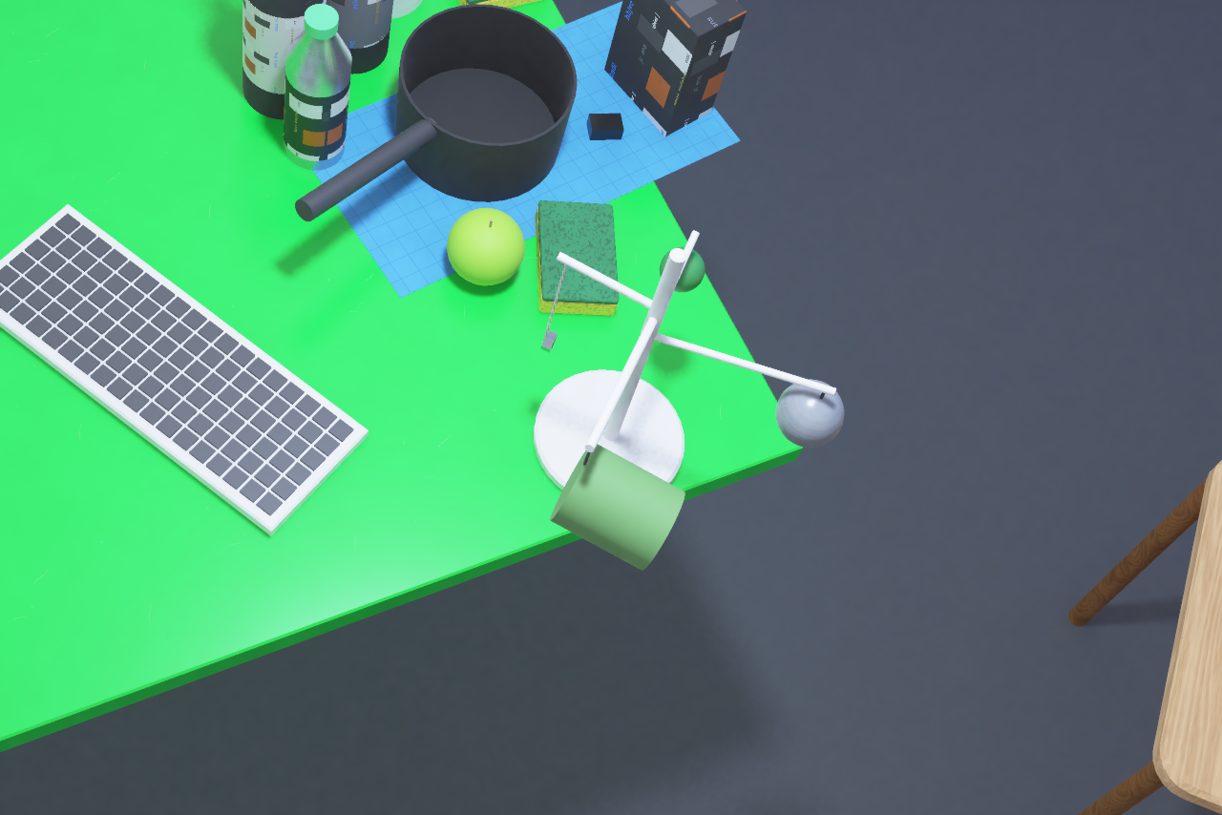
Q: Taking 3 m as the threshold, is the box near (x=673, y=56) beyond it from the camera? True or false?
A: False
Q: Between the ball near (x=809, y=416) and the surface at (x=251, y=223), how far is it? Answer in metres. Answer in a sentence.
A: Between the surface at (x=251, y=223) and the ball near (x=809, y=416), the distance is 0.58 m.
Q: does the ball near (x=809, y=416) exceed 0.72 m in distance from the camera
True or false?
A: True
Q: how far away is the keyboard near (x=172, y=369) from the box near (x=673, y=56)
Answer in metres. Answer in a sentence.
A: The vector from the box near (x=673, y=56) to the keyboard near (x=172, y=369) has a length of 0.57 m.
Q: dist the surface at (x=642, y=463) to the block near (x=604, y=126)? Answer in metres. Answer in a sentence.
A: A string stretched from the surface at (x=642, y=463) to the block near (x=604, y=126) would measure 0.38 m.
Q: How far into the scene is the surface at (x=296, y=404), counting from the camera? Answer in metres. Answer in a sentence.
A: By my estimate, the surface at (x=296, y=404) is 1.62 m from the camera.
